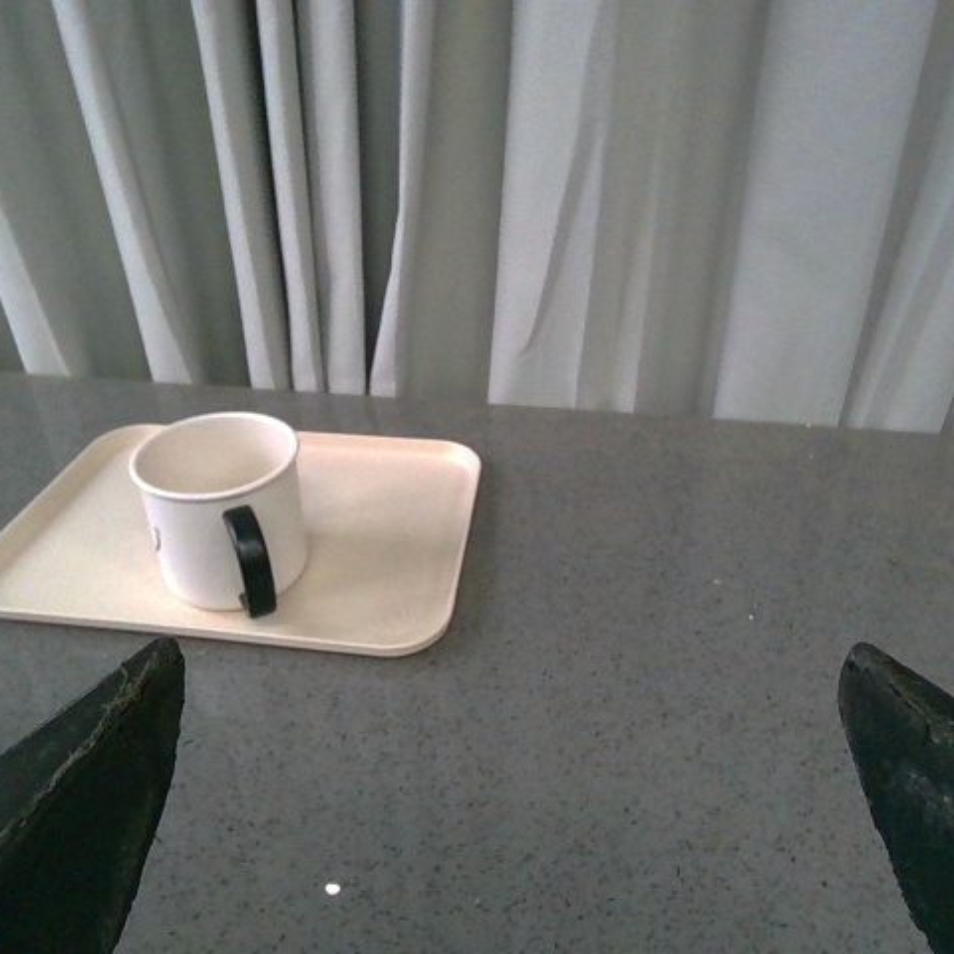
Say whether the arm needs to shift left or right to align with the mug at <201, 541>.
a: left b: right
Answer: a
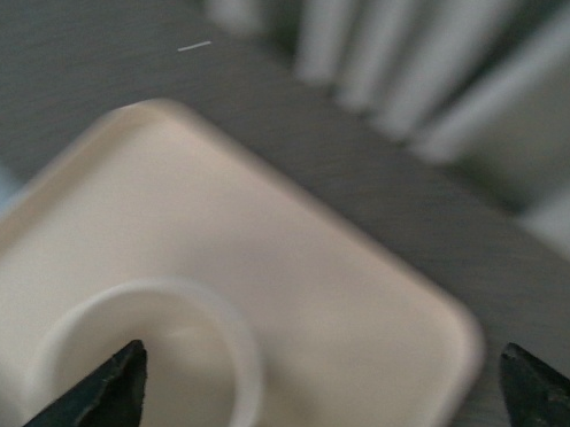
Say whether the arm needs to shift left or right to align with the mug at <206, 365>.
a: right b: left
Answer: b
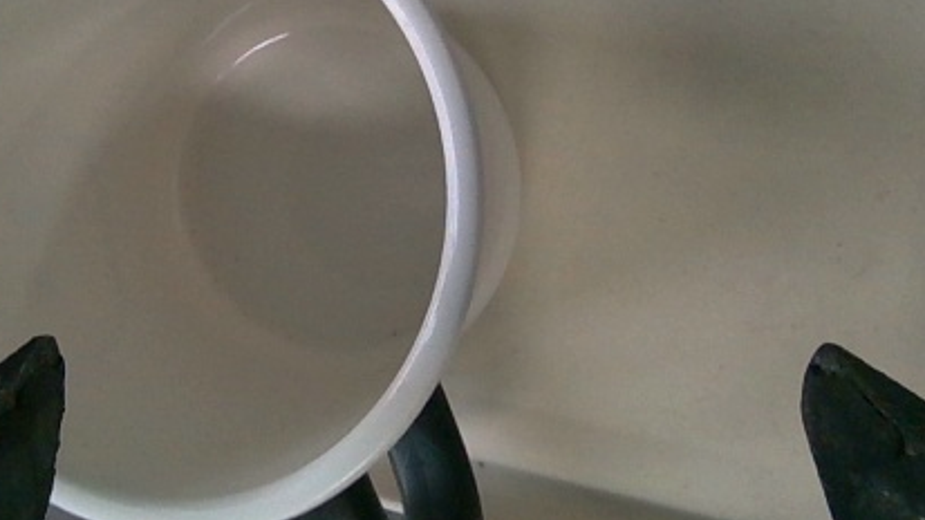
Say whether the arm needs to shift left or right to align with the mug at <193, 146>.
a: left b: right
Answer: a
